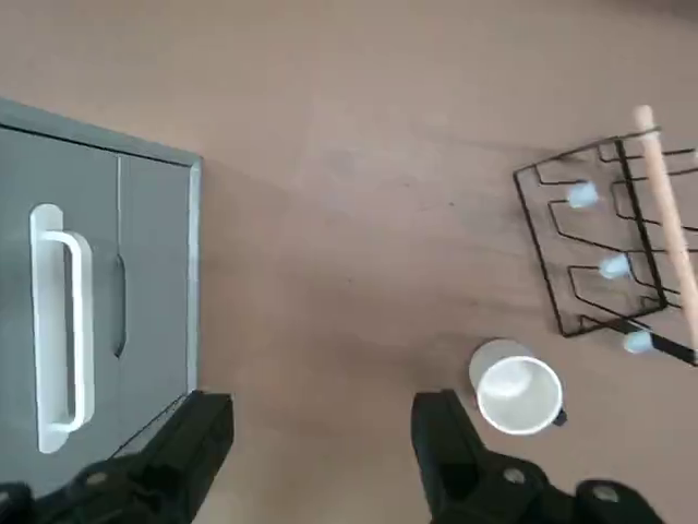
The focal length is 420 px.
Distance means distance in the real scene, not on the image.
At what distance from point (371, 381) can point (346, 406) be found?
52mm

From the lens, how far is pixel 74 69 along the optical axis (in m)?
0.565

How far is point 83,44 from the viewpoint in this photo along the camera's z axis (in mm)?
560

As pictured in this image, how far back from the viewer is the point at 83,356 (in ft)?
1.098

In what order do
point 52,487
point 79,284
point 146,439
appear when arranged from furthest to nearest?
point 146,439 → point 52,487 → point 79,284

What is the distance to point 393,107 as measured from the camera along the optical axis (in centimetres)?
53.4

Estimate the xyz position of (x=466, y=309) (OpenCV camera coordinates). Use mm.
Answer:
(151, 57, 559)

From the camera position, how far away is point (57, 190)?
1.104 feet

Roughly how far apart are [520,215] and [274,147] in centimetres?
33.1

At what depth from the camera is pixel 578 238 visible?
533 mm

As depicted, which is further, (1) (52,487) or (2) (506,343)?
(2) (506,343)

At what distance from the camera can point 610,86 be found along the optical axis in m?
0.506

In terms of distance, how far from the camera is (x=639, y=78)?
1.647 ft

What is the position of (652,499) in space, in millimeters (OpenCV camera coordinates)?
(408, 316, 569)

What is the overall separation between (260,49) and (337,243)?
26.9 cm

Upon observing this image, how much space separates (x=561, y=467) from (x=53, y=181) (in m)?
0.672

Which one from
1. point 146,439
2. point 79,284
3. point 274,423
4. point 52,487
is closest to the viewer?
point 79,284

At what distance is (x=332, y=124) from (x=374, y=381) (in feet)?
1.144

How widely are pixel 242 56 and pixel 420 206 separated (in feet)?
0.990

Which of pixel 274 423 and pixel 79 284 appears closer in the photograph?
pixel 79 284

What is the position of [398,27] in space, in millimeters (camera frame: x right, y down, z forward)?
(57, -296, 521)

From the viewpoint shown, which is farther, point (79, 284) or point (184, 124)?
point (184, 124)

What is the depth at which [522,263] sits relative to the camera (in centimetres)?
54.4
